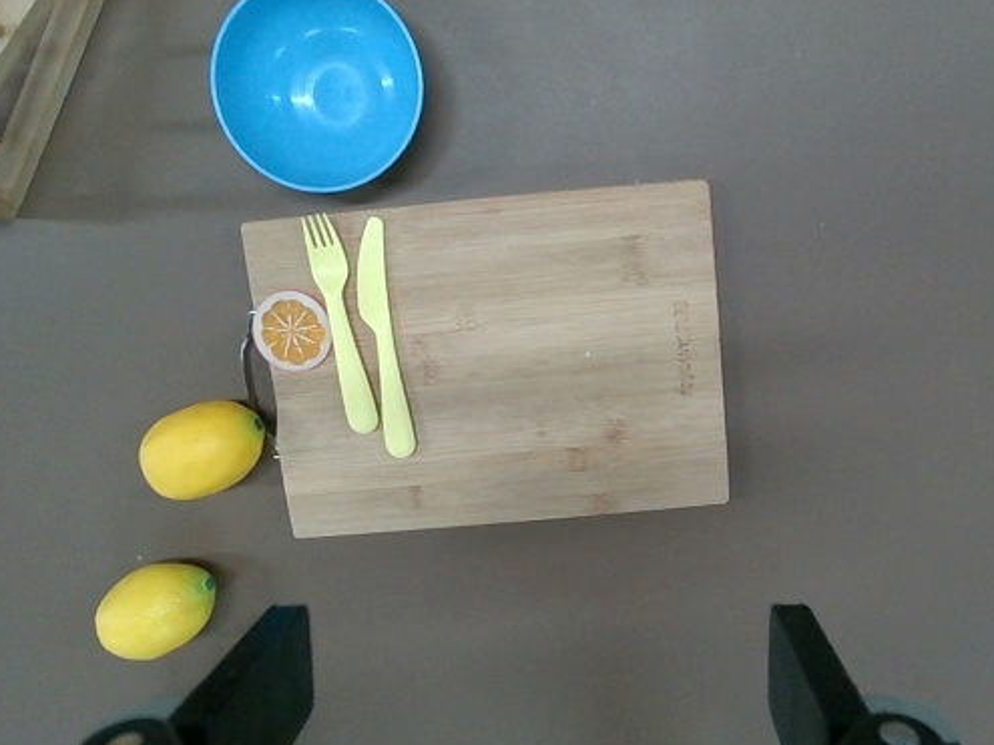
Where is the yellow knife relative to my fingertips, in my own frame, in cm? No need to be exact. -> Left 13 cm, then up 2 cm, then forward 40 cm
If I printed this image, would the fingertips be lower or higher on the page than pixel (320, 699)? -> Higher
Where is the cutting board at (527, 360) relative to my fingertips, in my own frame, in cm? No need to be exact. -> Left 4 cm, then up 0 cm, then forward 40 cm
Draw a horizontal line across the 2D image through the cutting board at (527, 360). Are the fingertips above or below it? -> Below
